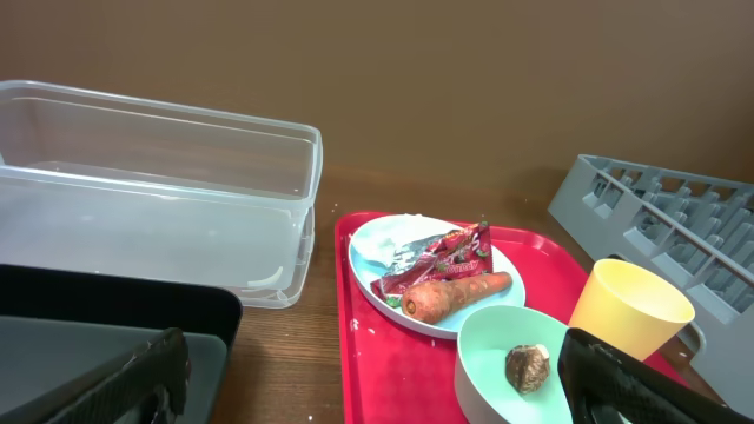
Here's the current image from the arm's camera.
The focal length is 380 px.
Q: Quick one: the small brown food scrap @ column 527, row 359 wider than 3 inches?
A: No.
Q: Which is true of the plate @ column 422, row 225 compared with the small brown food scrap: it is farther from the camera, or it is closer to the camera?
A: farther
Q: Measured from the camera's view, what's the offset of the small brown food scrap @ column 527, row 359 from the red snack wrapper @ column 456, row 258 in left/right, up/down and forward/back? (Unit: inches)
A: right 1.5, down 2.7, back 3.4
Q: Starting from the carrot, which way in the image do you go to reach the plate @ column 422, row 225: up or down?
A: up
